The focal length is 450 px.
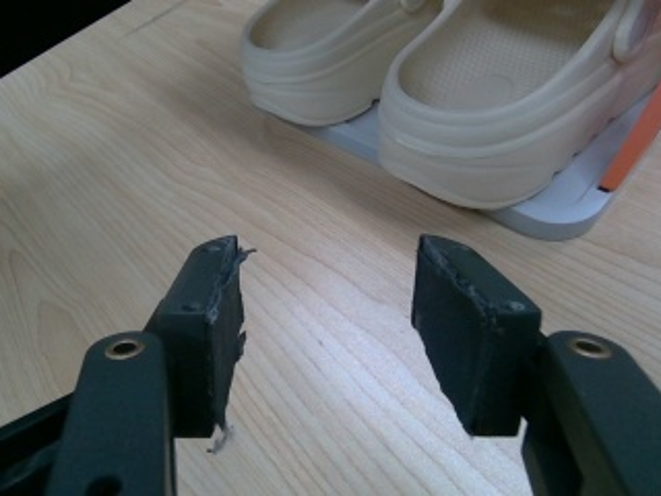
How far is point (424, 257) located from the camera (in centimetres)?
9.9

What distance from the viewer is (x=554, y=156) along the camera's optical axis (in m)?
0.20

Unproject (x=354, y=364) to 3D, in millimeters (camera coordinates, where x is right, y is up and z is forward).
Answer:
(10, -51, 197)

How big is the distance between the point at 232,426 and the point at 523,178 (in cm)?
16.6

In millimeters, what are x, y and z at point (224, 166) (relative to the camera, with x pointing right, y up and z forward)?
(-70, 54, 290)

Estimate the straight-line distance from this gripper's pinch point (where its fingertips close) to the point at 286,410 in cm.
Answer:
10.1

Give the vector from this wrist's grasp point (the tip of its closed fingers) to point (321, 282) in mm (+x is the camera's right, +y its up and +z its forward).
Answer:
(-4, -11, 113)

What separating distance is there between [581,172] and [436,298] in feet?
0.56

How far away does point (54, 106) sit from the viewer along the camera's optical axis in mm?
379

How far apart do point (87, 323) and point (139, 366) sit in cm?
20.2

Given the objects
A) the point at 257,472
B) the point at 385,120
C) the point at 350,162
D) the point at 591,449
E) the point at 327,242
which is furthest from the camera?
the point at 350,162

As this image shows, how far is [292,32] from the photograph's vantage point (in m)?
0.28

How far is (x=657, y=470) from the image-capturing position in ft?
0.17

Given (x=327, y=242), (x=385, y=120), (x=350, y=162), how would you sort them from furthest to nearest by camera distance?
(x=350, y=162) → (x=327, y=242) → (x=385, y=120)

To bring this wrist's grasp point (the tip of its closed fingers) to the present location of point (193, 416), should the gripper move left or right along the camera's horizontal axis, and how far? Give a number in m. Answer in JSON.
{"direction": "left", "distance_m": 0.022}

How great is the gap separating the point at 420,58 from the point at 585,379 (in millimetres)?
193

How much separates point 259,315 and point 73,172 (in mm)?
202

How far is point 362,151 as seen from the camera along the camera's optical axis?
0.27 metres

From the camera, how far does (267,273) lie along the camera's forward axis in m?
0.23

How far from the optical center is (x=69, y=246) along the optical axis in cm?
27.1

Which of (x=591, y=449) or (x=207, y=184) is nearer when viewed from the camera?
(x=591, y=449)

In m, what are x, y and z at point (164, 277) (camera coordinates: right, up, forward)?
(-0.093, -0.017, 0.243)

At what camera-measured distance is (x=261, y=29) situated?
0.27 metres

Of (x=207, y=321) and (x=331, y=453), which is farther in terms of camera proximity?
(x=331, y=453)

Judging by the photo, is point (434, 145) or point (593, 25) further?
point (593, 25)

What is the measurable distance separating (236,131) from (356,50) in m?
0.10

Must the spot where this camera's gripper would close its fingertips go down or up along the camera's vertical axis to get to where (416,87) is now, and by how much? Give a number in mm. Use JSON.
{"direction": "up", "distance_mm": 85}
